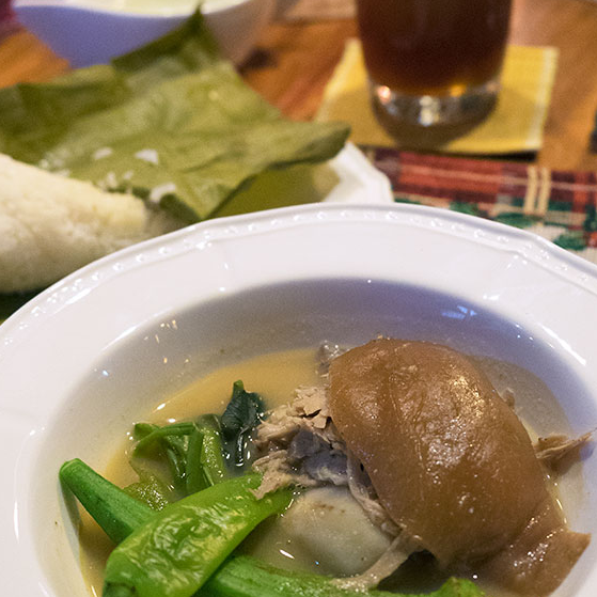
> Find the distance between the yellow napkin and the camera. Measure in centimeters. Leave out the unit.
59.2
